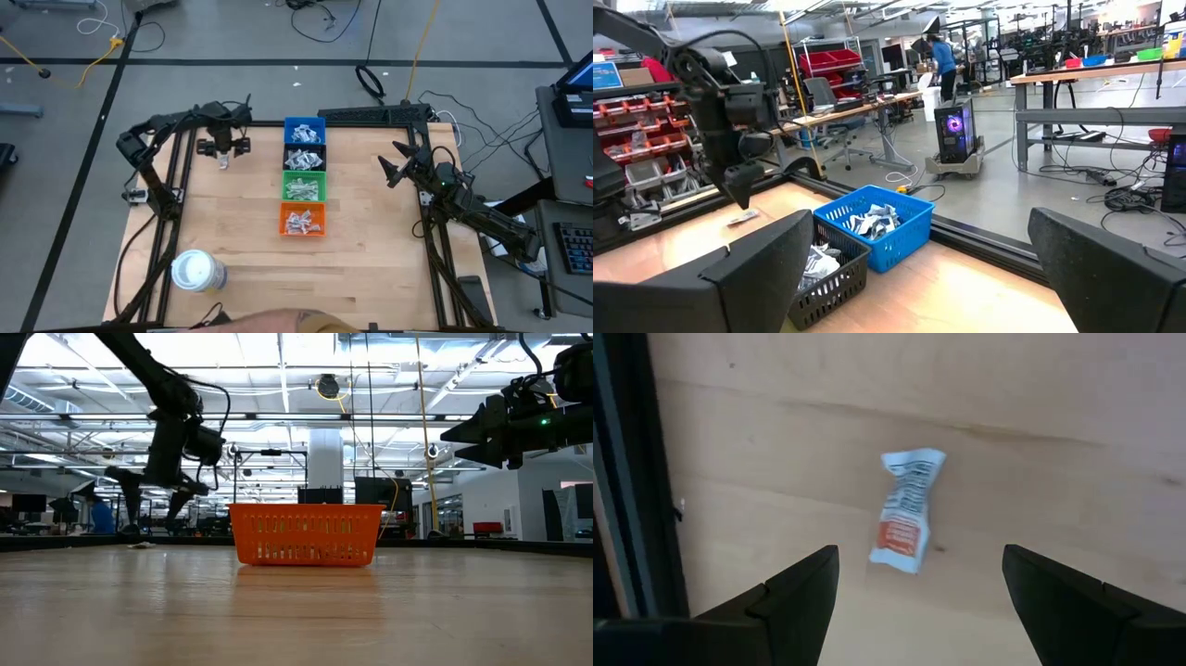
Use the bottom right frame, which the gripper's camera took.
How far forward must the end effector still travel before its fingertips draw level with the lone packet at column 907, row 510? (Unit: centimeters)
4 centimeters
